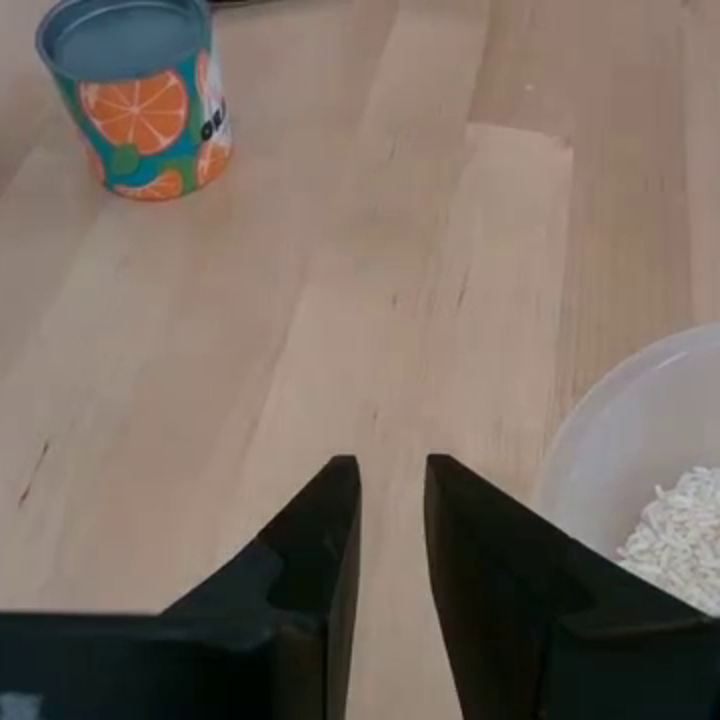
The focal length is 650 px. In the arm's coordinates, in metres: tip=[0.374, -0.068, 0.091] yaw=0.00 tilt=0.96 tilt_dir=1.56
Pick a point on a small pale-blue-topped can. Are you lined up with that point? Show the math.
Small pale-blue-topped can: pixel (125, 49)
Where the gripper would land if it went straight down: (359, 616)
Gap right in the picture ≈ -0.087 m
Gap up in the picture ≈ 0.192 m
Picture right, in the arm's axes = (cos(yaw), sin(yaw)) = (cos(0.00), sin(0.00)) = (1.000, 0.000)
Picture up, in the arm's axes = (-sin(yaw), cos(yaw)) = (0.000, 1.000)
Move = gap right * picture right + gap up * picture up = -0.087 * (1.000, 0.000) + 0.192 * (0.000, 1.000) = (-0.087, 0.192) m
New position = tip + move = (0.374, -0.068) + (-0.087, 0.192) = (0.287, 0.124) m
Length of the move = sqrt((-0.087)^2 + 0.192^2) = 0.211 m
Lined up (within 0.02 m)? 0.211 >= 0.02, so no
